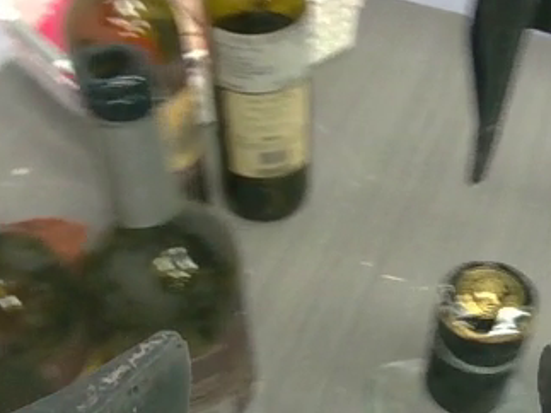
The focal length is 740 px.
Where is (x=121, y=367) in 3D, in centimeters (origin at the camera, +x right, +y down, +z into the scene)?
(-2.5, 2.7, 12.4)

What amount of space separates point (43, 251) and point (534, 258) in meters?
0.388

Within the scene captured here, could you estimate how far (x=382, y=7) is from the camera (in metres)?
0.823

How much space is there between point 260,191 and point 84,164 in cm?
17.2

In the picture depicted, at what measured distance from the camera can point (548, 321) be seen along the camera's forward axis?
526 mm

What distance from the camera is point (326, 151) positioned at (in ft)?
2.182

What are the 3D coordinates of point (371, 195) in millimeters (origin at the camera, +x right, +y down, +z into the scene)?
(82, -9, 625)

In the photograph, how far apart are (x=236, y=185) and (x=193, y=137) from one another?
0.233ft

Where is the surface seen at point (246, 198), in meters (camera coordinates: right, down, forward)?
(-0.021, -0.005, 0.590)

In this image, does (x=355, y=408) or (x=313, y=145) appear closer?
(x=355, y=408)

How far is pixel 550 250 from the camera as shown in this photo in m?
0.575

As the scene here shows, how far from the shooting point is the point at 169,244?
1.036 feet

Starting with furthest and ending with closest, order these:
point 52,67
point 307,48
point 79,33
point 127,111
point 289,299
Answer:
point 52,67 → point 289,299 → point 307,48 → point 79,33 → point 127,111

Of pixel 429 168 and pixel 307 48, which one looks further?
pixel 429 168

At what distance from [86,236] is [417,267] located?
25.1 centimetres

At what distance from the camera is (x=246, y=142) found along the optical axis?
544 mm

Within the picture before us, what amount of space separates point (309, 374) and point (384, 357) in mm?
55

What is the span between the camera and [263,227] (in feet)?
1.979

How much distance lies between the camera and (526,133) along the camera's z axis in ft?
2.204

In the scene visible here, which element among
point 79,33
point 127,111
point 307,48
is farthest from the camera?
point 307,48

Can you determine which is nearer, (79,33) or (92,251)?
(92,251)

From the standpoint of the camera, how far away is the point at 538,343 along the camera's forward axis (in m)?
0.514

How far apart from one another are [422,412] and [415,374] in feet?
0.090
